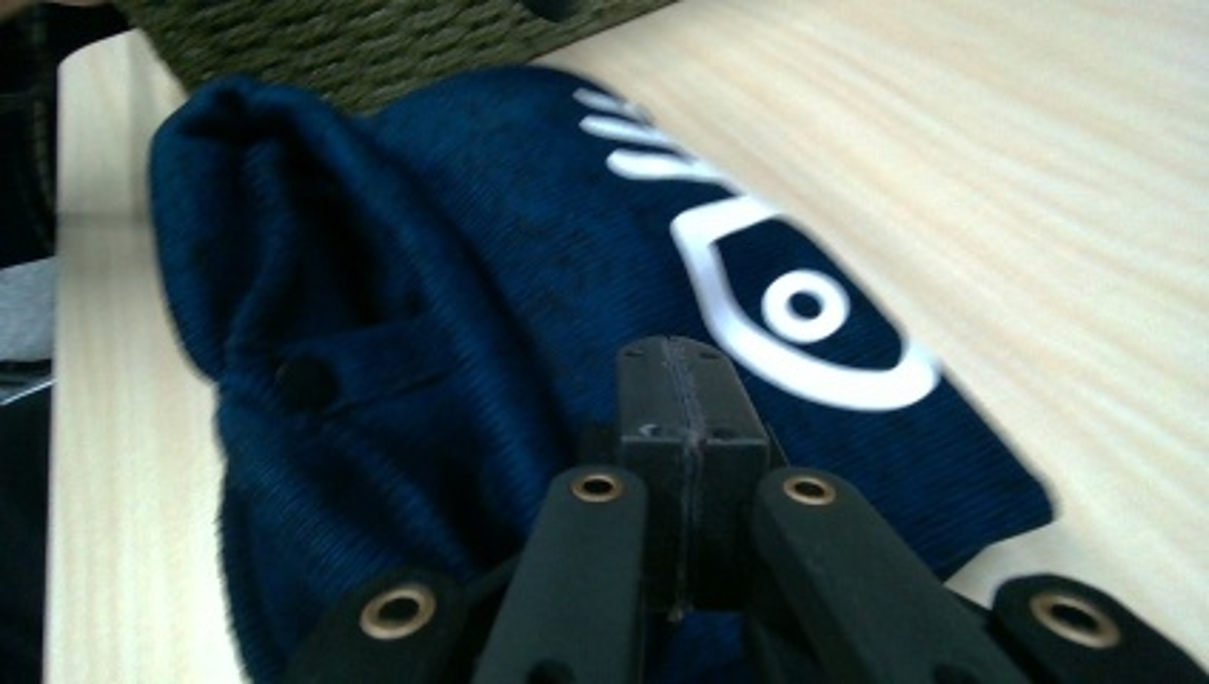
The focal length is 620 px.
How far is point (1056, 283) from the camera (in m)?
0.20
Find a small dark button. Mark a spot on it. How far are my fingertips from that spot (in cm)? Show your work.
Where the fingertips would meet: pixel (652, 377), depth ≈ 11.2 cm
Small dark button: pixel (309, 386), depth ≈ 12.7 cm
Ahead = object depth - fingertip depth = 12.7 - 11.2 = 1.5 cm
Right of the fingertips ≈ -6.9 cm
Down from the fingertips ≈ 0.3 cm
Total distance = √(ahead² + right² + down²) = √(1.5² + (-6.9)² + 0.3²) = 7.1 cm
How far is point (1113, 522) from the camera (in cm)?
15.9
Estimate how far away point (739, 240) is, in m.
0.16
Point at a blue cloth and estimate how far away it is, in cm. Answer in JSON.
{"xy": [426, 252], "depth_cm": 14.2}
